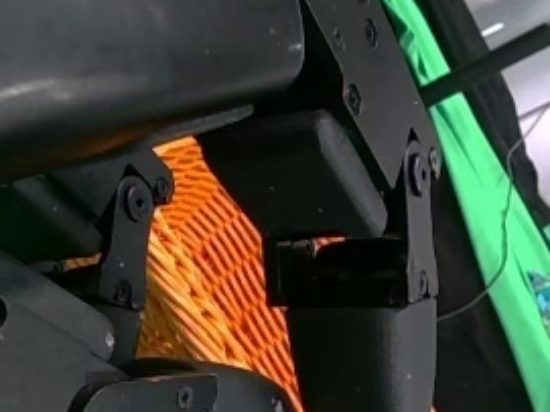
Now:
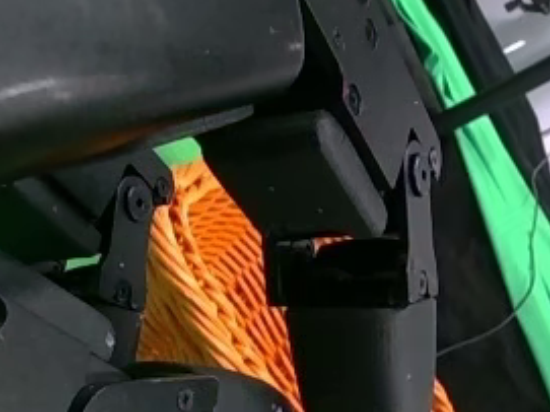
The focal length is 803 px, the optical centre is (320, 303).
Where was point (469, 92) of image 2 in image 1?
[444, 69]
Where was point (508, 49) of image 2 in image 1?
[486, 31]
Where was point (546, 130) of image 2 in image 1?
[524, 114]
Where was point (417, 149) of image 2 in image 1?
on the gripper
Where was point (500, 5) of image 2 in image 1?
out of view
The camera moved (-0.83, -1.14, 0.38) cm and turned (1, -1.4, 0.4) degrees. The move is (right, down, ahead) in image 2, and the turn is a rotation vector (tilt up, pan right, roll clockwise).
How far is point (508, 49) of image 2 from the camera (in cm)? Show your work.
In image 1: (486, 31)
Lens distortion: small
Without the rotation = (486, 31) rotated by (-1, 1.4, -0.4) degrees = (504, 44)
Disparity in y = 44 - 49 = -5 px, too small to triangulate
Estimated depth ≈ 159.7 cm
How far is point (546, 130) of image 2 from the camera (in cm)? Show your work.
In image 1: (524, 114)
Lens distortion: small
Without the rotation = (524, 114) rotated by (-1, 1.4, -0.4) degrees = (543, 126)
Disparity in y = 126 - 130 = -4 px, too small to triangulate
Estimated depth ≈ 190.6 cm
